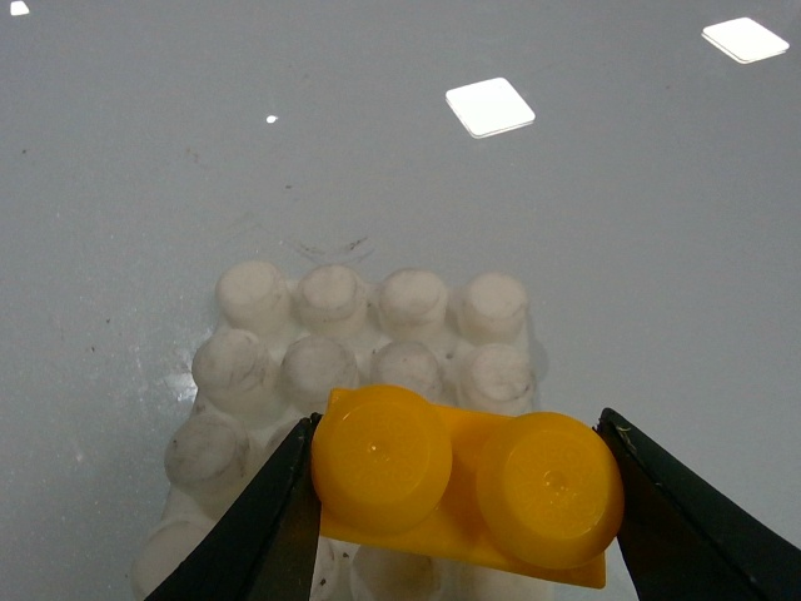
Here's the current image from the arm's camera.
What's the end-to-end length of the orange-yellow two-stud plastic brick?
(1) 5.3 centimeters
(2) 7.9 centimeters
1
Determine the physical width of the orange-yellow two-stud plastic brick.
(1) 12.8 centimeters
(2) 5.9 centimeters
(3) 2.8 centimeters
3
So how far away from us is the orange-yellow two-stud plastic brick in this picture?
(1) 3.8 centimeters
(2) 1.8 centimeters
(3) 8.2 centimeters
3
